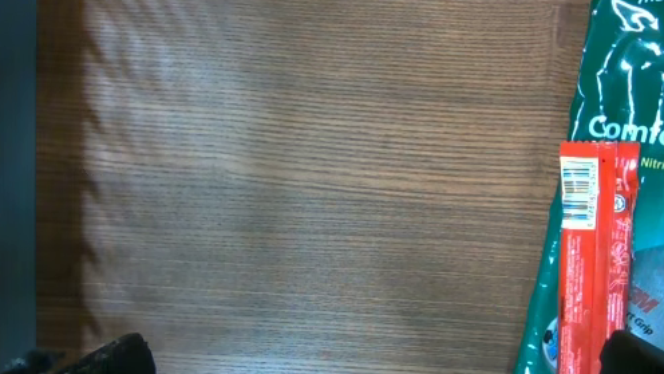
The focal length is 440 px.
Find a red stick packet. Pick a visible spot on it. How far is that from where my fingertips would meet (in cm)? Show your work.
Where the fingertips would meet: pixel (375, 357), depth ≈ 9.5 cm
Red stick packet: pixel (597, 162), depth ≈ 19.1 cm
Ahead = object depth − fingertip depth = 19.1 − 9.5 = 9.6 cm
Right of the fingertips ≈ 9.7 cm
Down from the fingertips ≈ -5.2 cm
Total distance = √(ahead² + right² + down²) = √(9.6² + 9.7² + (-5.2)²) = 14.6 cm
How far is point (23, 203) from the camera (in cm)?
22.7
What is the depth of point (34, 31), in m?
0.230
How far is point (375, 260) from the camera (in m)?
0.222
